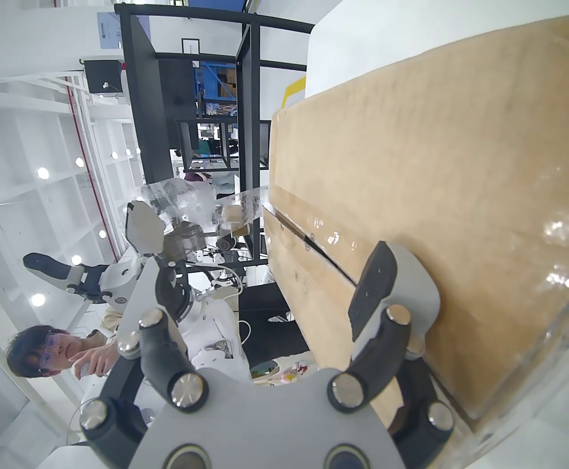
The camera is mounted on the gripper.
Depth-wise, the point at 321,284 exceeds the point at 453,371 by 10.2 cm.
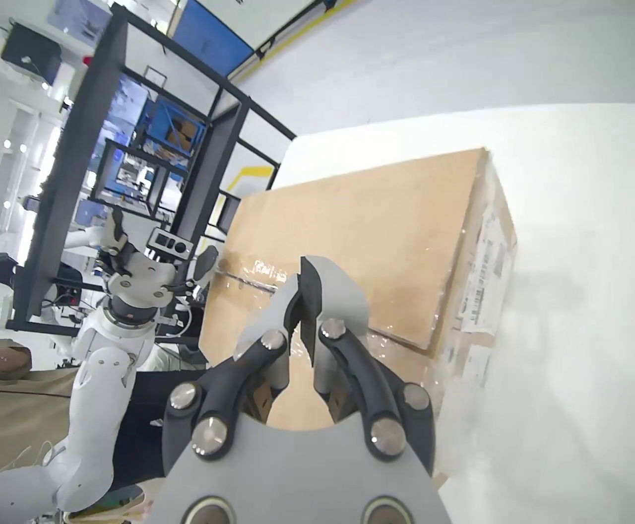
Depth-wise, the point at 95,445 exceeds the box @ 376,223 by 21.0 cm.
